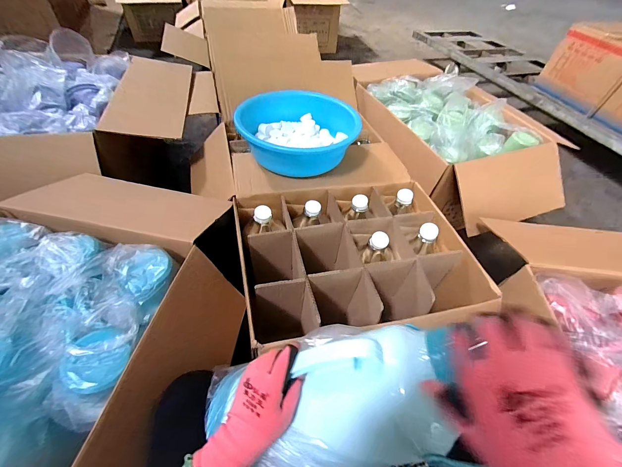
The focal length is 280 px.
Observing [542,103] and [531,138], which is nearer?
[531,138]

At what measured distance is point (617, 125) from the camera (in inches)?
57.25

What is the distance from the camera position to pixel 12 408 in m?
0.457

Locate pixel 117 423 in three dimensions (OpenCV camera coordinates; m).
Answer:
(-0.294, 0.288, 0.420)

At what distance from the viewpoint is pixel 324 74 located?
121.8 cm

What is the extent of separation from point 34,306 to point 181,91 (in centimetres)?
121.3

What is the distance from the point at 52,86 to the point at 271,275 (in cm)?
99.7

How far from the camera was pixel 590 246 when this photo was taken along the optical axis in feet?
2.438

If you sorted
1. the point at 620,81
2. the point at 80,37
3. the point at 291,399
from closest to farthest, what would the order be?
the point at 291,399 < the point at 80,37 < the point at 620,81

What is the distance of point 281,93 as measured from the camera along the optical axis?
92.1cm

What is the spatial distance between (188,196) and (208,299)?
21.26 inches

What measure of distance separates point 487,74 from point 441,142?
171.1 cm

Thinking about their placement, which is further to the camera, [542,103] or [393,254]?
[542,103]

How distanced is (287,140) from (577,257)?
2.999 feet

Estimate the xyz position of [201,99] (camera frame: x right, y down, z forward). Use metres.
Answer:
(-0.473, -0.576, 1.192)

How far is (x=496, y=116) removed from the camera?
1.091 meters

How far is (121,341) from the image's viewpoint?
0.470m

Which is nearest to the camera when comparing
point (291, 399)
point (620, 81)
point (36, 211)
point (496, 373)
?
point (496, 373)

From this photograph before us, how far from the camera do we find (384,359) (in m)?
0.309

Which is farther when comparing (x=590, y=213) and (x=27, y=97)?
(x=590, y=213)

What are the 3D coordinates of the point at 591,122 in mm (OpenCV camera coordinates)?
(1577, -623, 1556)

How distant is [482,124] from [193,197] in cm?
115.4

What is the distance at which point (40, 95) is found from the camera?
0.931 m
